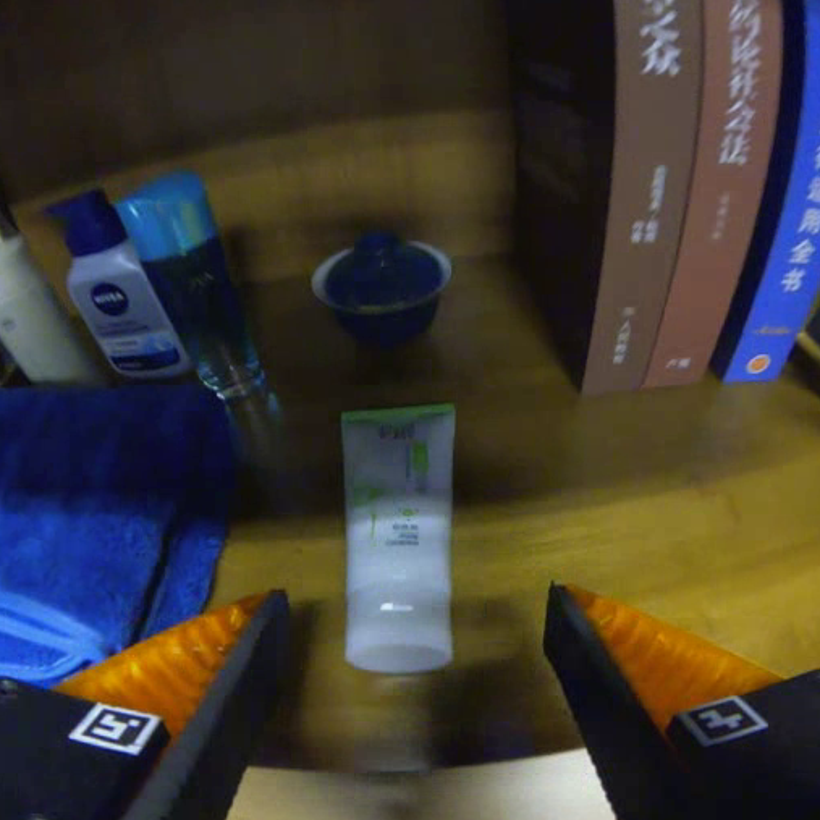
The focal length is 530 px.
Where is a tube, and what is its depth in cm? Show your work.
Position in the image: (395, 552)
Edges: (346, 538), (450, 538)
Size in pixels = 450 - 346 = 104 px
Actual size: about 4.1 cm
Distance = focal length * actual size / size in pixels = 530 * 4.1 / 104 = 20.9 cm
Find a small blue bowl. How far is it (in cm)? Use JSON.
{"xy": [380, 280], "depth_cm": 28.9}
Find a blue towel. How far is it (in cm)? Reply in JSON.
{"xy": [42, 495], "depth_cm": 17.5}
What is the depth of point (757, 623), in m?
0.167
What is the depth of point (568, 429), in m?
0.258
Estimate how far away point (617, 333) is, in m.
0.237
